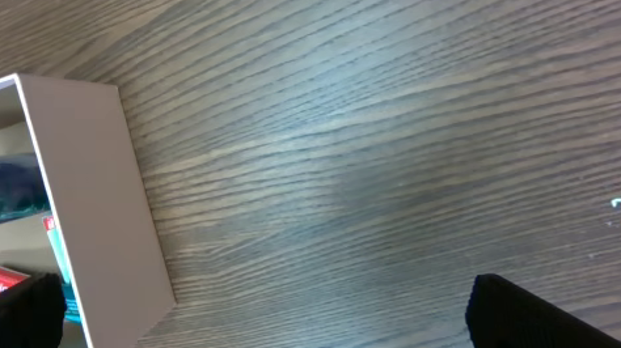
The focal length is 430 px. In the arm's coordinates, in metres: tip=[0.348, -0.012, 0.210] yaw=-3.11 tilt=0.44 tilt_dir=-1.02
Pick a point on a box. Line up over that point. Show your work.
Box: at (51, 118)
Spot straight below the gripper: (330, 176)
Offset right in the picture ~ -0.168 m
Offset up in the picture ~ 0.041 m
Picture right, in the arm's axes = (cos(yaw), sin(yaw)) = (cos(-3.11), sin(-3.11)) = (-1.000, -0.032)
Picture up, in the arm's axes = (-sin(yaw), cos(yaw)) = (0.032, -1.000)
Move = offset right * picture right + offset up * picture up = -0.168 * (-1.000, -0.032) + 0.041 * (0.032, -1.000) = (0.169, -0.036) m
Target = tip + move = (0.348, -0.012) + (0.169, -0.036) = (0.517, -0.048) m
Length of the move = sqrt(0.169**2 + (-0.036)**2) = 0.173 m
Lined up already (within 0.02 m)? 0.173 >= 0.02, so no
